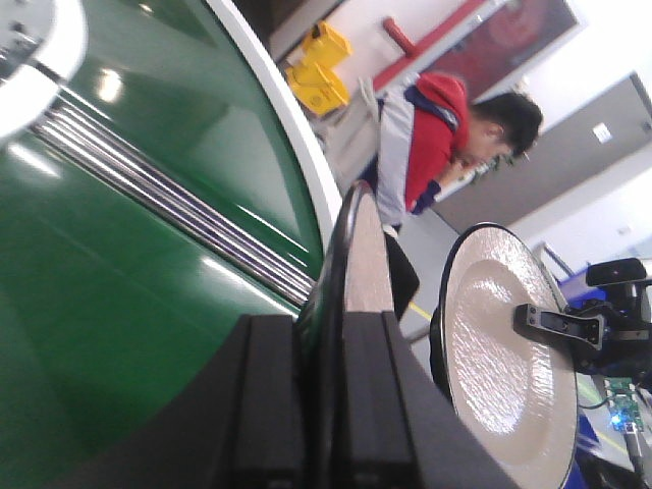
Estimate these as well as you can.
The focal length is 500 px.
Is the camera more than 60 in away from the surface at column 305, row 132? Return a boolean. False
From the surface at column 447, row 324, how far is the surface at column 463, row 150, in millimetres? ~1287 mm
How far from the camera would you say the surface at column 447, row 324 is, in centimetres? I'd say 38.3 cm.
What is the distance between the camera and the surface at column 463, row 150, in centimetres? That's 157.9 cm.
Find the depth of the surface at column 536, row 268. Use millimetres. Maybe 478 mm.
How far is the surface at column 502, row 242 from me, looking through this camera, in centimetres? Estimated at 44.8 cm.
